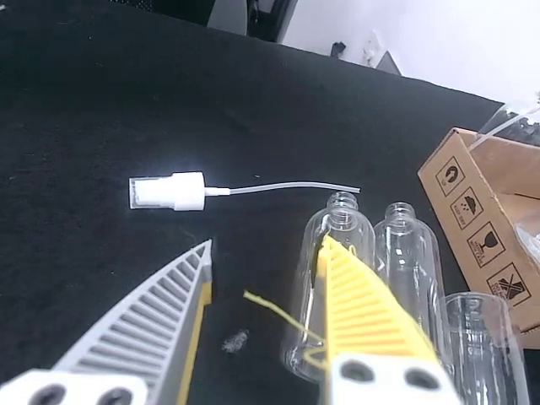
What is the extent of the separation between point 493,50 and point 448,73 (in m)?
0.17

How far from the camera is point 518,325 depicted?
0.23 m

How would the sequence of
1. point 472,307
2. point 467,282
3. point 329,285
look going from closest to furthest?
1. point 329,285
2. point 472,307
3. point 467,282

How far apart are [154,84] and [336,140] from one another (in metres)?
0.15

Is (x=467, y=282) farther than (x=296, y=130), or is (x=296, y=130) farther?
(x=296, y=130)

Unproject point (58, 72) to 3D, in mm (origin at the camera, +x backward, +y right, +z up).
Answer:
(-282, -148, 92)

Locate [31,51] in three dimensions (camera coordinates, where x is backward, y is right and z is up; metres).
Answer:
(-0.289, -0.172, 0.109)

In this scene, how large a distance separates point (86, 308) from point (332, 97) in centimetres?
28.2

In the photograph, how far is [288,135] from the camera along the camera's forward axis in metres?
0.31

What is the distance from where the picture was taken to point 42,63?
0.28 m

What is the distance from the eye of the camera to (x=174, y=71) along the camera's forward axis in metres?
0.32

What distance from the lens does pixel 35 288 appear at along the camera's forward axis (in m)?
0.18

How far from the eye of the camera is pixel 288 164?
28.8 centimetres

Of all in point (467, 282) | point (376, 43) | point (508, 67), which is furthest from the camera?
point (376, 43)

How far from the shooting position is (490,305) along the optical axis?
7.62 inches

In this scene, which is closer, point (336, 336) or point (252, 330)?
point (336, 336)

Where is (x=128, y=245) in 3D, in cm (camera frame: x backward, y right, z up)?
(-20.8, -7.1, -2.6)

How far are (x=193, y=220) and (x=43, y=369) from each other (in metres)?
0.10

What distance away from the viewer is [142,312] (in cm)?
9.6

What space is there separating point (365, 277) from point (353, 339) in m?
0.02

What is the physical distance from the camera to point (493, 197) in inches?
9.98

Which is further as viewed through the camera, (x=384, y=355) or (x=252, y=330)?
(x=252, y=330)

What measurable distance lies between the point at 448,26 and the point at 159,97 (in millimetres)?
1250
